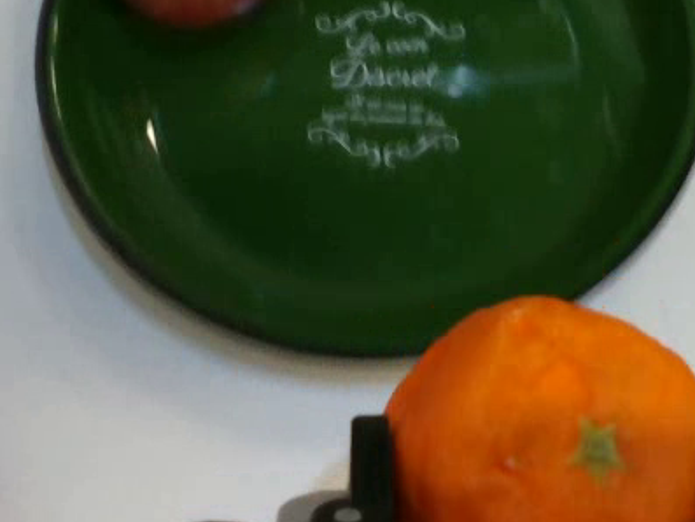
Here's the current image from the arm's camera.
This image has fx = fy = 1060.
Compare the depth of the fruit @ (555,458) and the spot at (568,149). Which is farther? Answer in a sentence. Of the fruit @ (555,458) and the spot at (568,149), the one sitting further away is the spot at (568,149).
Compare the depth of the spot at (391,177) and the spot at (552,417). Which is farther? Answer in a sentence. Of the spot at (391,177) and the spot at (552,417), the one sitting further away is the spot at (391,177).
In three-dimensional space, how far apart are the fruit @ (555,458) and the spot at (391,177)? Answer in a sentence. The 3D distance between the fruit @ (555,458) and the spot at (391,177) comes to 225 millimeters.
What is the depth value of the spot at (583,114)? Answer in a sentence. In this image, the depth of the spot at (583,114) is roughly 379 millimeters.
Is the separation between the spot at (653,261) and the camera under 700 millimeters? Reply YES or NO. YES
Estimate how far from the lens the spot at (13,174) is. Answer in a sentence. The z-distance from the camera to the spot at (13,174) is 375 millimeters.
What is the distance between the camera and the spot at (247,298)? Answer in a sentence. The distance from the camera to the spot at (247,298) is 342 millimeters.
Determine the distance from the spot at (552,417) to the spot at (583,114). Answer in a sentence. Measured point to point, the spot at (552,417) and the spot at (583,114) are 239 millimeters apart.
